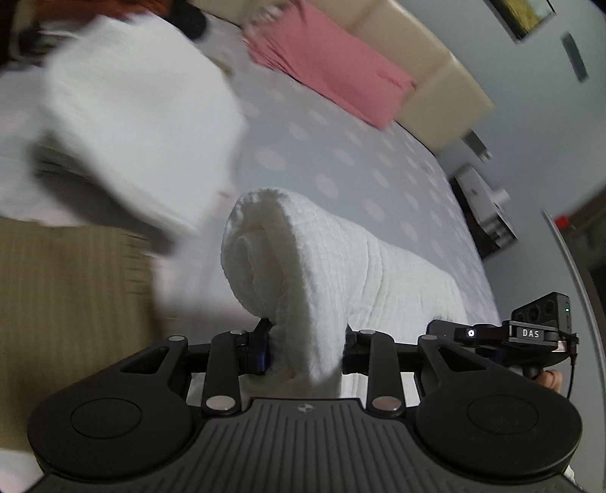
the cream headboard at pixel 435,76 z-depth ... 115 cm.
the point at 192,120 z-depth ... 30 cm.
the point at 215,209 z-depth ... 41 cm.
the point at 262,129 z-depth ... 60 cm.
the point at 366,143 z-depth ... 92 cm.
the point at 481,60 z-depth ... 108 cm.
